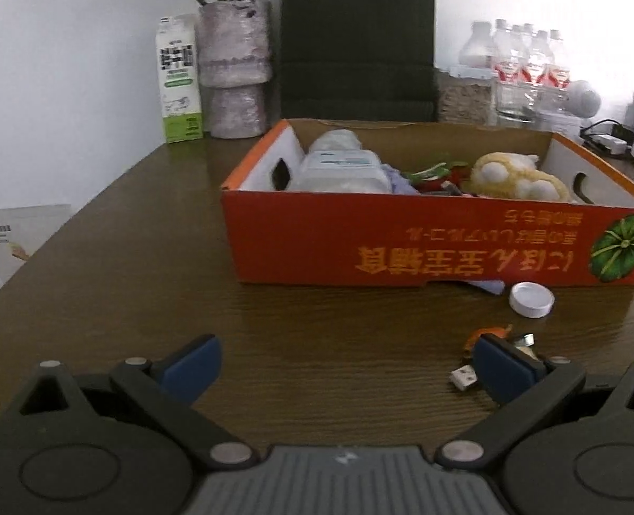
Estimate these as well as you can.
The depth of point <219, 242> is 34.8 cm.
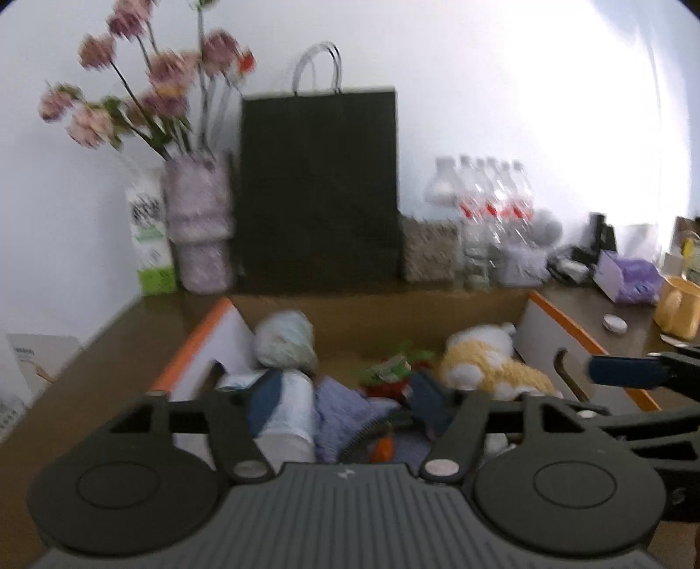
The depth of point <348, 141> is 47.2 cm.
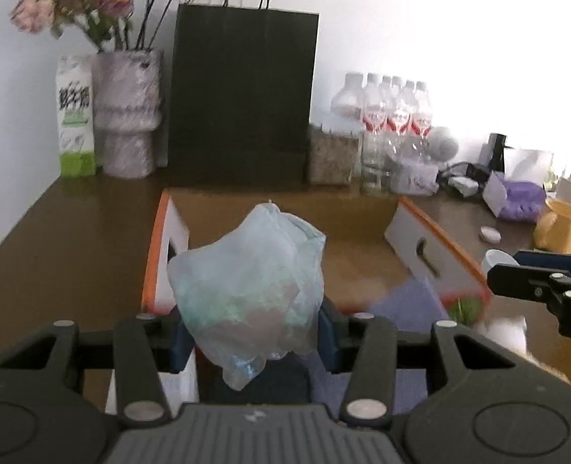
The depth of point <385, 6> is 70.3 cm.
